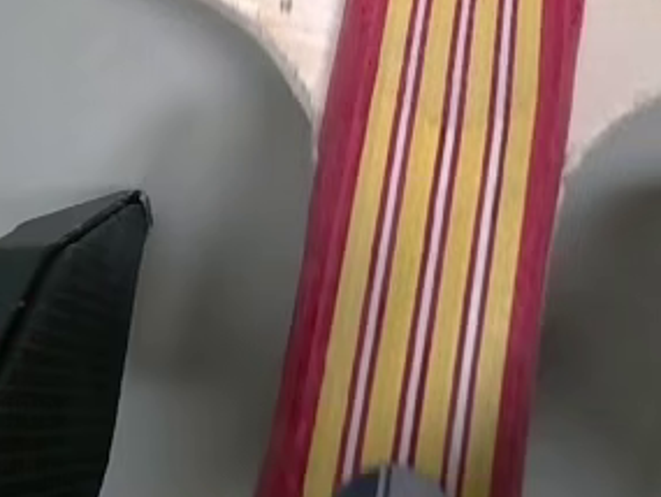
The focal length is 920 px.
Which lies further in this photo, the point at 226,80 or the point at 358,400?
the point at 226,80

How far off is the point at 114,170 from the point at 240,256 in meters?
0.019

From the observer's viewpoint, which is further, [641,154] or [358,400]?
[641,154]

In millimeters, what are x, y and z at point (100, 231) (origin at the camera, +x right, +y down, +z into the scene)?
(-21, -2, 85)

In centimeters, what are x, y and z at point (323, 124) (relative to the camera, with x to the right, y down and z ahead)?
(-0.1, -1.3, 9.2)

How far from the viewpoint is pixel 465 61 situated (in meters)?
0.089

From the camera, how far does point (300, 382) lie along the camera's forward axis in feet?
0.271

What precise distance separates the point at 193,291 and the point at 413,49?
4.0 cm

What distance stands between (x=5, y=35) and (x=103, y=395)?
0.184ft

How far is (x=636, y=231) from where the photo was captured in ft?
0.355

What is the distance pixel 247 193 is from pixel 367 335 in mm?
37

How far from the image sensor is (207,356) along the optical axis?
0.107m

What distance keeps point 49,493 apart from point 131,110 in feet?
0.180

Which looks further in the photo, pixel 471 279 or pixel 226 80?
pixel 226 80

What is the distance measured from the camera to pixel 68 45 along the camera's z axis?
0.382 ft

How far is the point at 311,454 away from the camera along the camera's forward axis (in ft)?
0.261

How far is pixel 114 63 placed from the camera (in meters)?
0.116

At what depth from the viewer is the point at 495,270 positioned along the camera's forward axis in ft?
0.280

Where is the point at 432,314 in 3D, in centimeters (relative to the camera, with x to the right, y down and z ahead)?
(0.9, 0.6, 8.3)

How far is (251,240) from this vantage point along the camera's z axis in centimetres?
11.1
